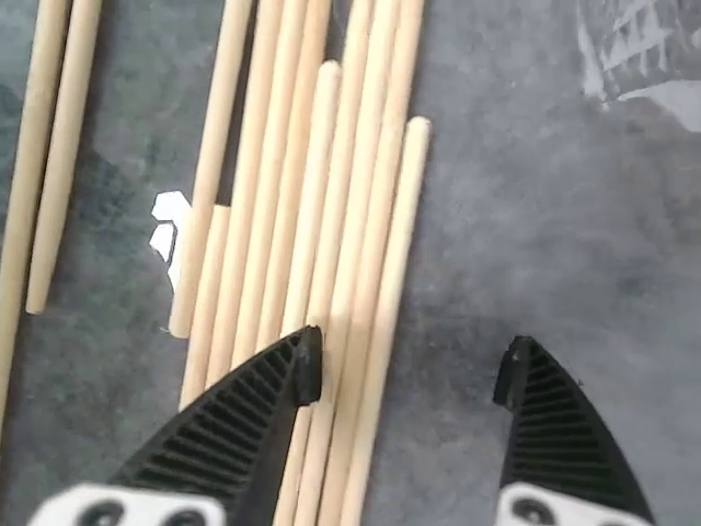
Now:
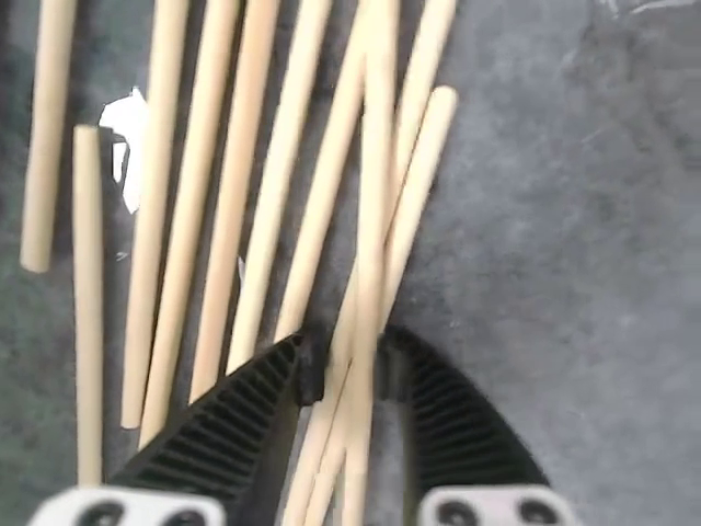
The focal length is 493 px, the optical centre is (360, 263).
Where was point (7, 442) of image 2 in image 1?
[52, 487]
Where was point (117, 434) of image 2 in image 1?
hidden
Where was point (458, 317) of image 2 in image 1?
[471, 360]
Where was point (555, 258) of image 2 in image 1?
[556, 301]
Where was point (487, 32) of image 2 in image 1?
[480, 113]
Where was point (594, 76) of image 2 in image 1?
[571, 144]
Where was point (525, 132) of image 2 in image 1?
[517, 191]
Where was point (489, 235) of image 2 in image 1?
[494, 281]
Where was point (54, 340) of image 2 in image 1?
[107, 384]
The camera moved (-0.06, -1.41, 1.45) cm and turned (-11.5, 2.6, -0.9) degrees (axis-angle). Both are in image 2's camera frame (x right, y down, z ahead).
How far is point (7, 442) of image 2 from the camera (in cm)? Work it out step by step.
In image 1: (52, 487)
Lens distortion: small
Corrected for the turn = (52, 487) rotated by (11.5, -2.6, 0.9) degrees = (39, 376)
Parallax in y = 376 − 442 = -66 px
Pixels from centre = 376 − 263 = 113 px
Depth = (focal length × move down − pixels from centre × move ahead) ÷ parallax = (493 × (-1.41) − 113 × 1.45) ÷ (-66) = (-695.13 − 163.85) ÷ (-66) = -858.98 ÷ (-66) = 13.0 cm
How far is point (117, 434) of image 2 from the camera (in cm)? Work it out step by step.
In image 1: hidden, so can't triangulate
Depth by eye ≈ 12.9 cm
